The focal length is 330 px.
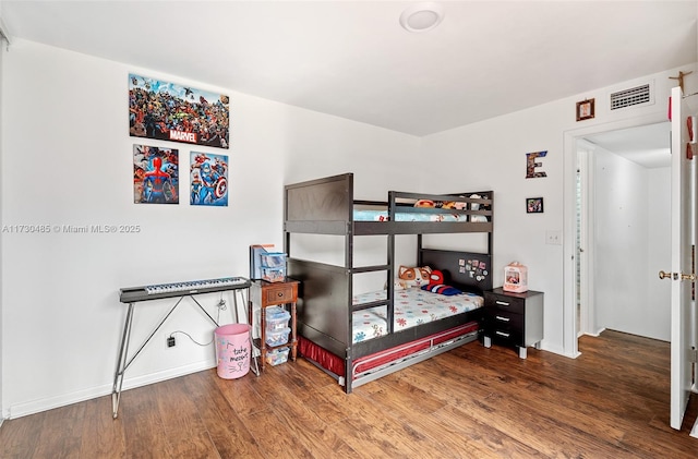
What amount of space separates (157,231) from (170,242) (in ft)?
0.42

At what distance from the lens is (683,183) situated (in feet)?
6.61

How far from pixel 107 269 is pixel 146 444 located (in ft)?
4.04

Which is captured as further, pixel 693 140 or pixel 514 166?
pixel 514 166

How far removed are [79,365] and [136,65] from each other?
2207 millimetres

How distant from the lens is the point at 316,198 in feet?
9.15

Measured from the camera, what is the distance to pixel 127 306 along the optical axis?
2.49 meters

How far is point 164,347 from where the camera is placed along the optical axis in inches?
104

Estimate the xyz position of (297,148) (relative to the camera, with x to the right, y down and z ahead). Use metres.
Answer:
(-0.52, -0.81, 3.36)

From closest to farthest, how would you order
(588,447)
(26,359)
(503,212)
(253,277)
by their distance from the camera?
(588,447) → (26,359) → (253,277) → (503,212)

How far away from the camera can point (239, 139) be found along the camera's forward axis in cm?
299

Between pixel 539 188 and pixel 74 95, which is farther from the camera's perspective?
pixel 539 188

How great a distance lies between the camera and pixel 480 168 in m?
3.79

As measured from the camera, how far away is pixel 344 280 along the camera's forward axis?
251cm

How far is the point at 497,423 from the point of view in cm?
206

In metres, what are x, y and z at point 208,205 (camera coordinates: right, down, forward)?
(-1.20, -0.20, 2.84)

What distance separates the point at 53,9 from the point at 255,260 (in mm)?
2041

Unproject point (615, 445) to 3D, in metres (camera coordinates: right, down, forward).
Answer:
(1.49, 1.20, 1.86)

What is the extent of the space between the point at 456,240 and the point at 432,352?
1.51 meters

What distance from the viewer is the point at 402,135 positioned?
430cm

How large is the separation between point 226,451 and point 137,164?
2075 mm

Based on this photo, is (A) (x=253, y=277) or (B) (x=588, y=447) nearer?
(B) (x=588, y=447)

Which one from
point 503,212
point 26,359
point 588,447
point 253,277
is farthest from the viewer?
point 503,212
